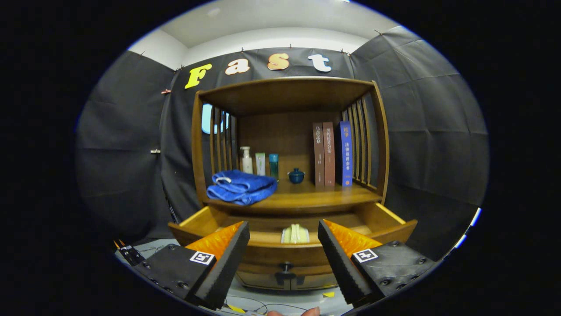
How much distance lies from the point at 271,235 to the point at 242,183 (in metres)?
0.191

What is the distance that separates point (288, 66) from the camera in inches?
38.36

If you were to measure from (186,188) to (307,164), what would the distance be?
110.0cm

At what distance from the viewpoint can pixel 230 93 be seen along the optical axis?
377mm

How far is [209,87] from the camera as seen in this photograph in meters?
0.987

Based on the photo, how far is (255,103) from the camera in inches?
19.58

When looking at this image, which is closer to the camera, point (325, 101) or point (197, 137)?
point (197, 137)

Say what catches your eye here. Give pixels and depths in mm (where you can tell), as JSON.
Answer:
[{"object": "pale folded cloth", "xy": [295, 234]}, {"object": "pulled-open wooden drawer", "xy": [289, 250]}, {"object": "folded blue towel", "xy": [241, 187], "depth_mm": 392}, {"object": "wooden countertop", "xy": [307, 198], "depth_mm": 408}]

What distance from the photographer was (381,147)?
327mm

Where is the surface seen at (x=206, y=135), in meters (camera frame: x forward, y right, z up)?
(0.982, -0.603, 0.248)

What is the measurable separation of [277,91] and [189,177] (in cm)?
111.7

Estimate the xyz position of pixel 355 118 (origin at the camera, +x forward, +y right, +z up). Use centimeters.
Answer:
(49.6, 28.6, 20.6)

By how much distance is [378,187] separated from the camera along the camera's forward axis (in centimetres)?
34.4

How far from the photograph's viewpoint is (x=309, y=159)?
0.673 metres

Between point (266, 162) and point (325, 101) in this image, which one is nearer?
point (325, 101)

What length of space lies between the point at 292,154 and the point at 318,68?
39.03 inches

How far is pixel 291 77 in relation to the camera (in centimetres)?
31.8

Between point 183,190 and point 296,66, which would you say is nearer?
point 296,66
